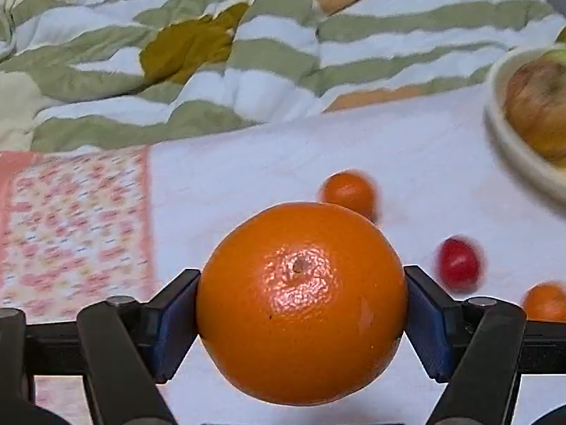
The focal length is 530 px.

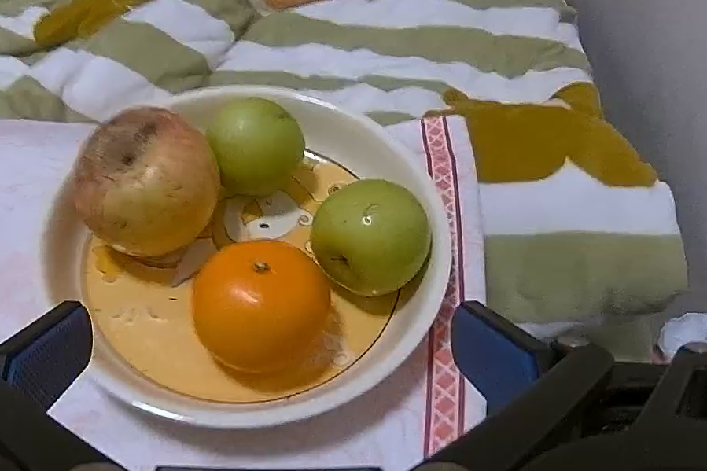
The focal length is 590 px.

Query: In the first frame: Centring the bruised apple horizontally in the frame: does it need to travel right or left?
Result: left
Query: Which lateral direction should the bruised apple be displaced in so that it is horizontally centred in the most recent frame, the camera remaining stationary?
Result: right
